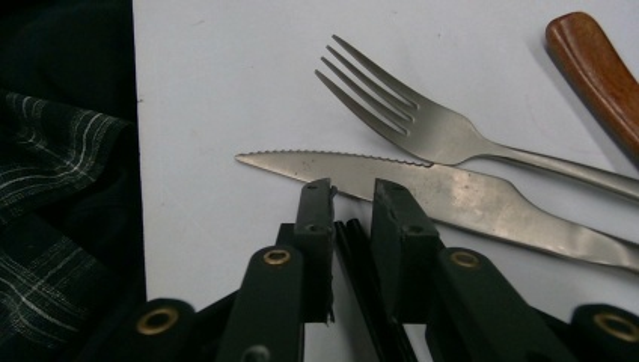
1. Not the pixel distance, the real one: how far is the point at column 583, row 97 from the point at column 422, row 128?
Approx. 2.4 inches
2. The point at column 422, row 128 or the point at column 27, row 148, farther from camera?
The point at column 27, row 148
3. Which object has the greater depth, the point at column 262, row 144 or the point at column 520, row 263?
The point at column 262, row 144
4. Quick one: depth of the point at column 583, row 97?
Approx. 4.7 inches
5. The point at column 476, row 82 — depth?
Approx. 5.0 inches
6. If you stretched a string from the point at column 561, row 198 straight to the point at column 262, row 144, how long would it be?
Approx. 4.2 inches
